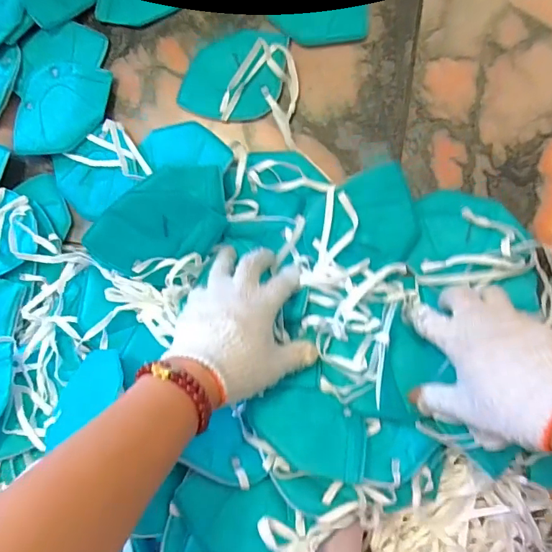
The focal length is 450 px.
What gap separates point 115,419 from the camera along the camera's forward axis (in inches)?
11.24

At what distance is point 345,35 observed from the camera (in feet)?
1.622

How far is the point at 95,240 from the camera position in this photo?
0.455 m

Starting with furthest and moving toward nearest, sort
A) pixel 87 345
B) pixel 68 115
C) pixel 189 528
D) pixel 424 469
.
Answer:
pixel 68 115 → pixel 87 345 → pixel 424 469 → pixel 189 528

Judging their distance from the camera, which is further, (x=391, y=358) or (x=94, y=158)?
(x=94, y=158)

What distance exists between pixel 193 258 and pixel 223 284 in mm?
80

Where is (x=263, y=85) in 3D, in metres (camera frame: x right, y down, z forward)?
(-0.014, -0.215, 0.503)

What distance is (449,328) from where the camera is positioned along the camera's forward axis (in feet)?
1.287

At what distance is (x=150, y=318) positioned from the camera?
46.1 centimetres

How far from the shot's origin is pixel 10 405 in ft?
1.440

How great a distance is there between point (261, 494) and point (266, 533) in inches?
1.23

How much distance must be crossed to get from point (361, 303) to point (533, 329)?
14.8 centimetres

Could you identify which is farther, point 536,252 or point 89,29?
point 89,29

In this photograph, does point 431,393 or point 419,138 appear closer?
point 431,393

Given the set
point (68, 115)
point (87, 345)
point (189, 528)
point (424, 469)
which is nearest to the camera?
point (189, 528)

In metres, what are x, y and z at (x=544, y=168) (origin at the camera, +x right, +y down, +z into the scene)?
(0.280, -0.112, 0.465)

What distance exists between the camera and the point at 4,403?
16.95 inches

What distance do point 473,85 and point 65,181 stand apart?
47.6 cm

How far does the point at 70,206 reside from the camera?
0.534 metres

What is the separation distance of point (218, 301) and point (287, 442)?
5.41 inches

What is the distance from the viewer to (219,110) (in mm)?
512

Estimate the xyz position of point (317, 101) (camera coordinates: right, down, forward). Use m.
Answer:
(0.047, -0.197, 0.503)

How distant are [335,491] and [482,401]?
0.144 m
